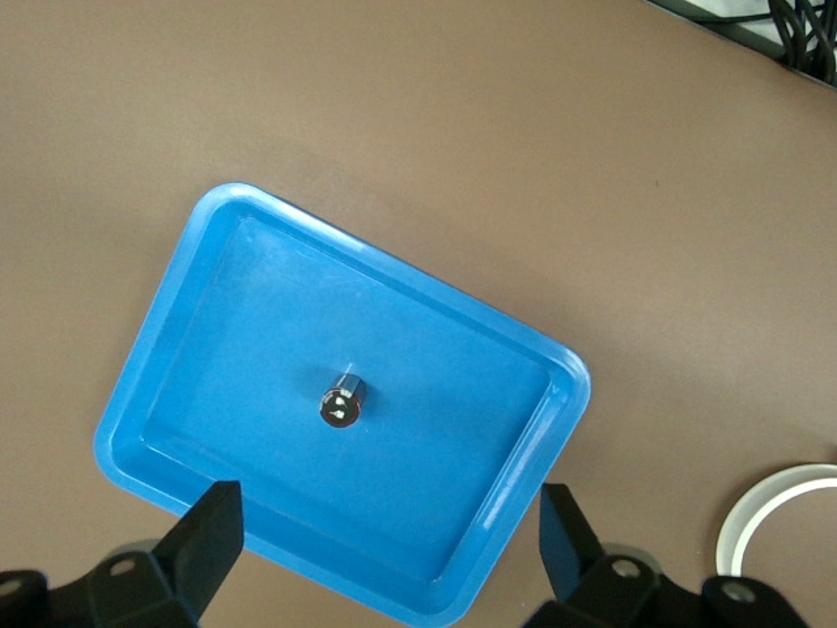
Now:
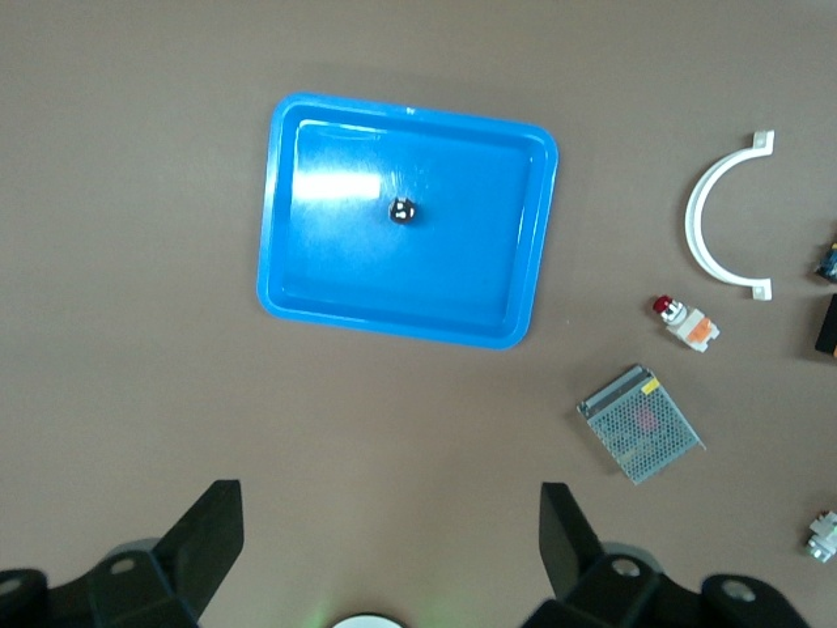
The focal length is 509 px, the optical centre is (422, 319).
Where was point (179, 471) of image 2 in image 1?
out of view
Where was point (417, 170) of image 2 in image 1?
[385, 344]
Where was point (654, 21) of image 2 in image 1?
[773, 260]
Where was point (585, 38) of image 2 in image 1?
[676, 248]
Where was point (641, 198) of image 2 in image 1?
[675, 480]
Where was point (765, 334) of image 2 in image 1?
out of view
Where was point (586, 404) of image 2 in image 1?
out of view
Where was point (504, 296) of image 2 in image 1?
[447, 546]
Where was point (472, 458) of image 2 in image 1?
out of view
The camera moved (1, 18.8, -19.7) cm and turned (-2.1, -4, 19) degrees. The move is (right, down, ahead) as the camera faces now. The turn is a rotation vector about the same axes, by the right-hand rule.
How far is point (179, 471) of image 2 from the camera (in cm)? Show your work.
Match in image 1: out of view, so can't triangulate
Estimated depth ~ 68.9 cm
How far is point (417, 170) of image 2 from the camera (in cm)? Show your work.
Match in image 1: (385, 344)
Lens distortion: small
With the camera's turn undone = (385, 344) rotated by (2.1, 4, -19) degrees = (427, 330)
Parallax in y = 330 - 170 = 160 px
Pixels from centre = 330 - 319 = 11 px
Depth = (focal length * move down - pixels from centre * move ahead) / parallax = (509 * 18.8 - 11 * (-19.7)) / 160 = (9569.2 - (-216.7)) / 160 = 9785.9 / 160 = 61.2 cm
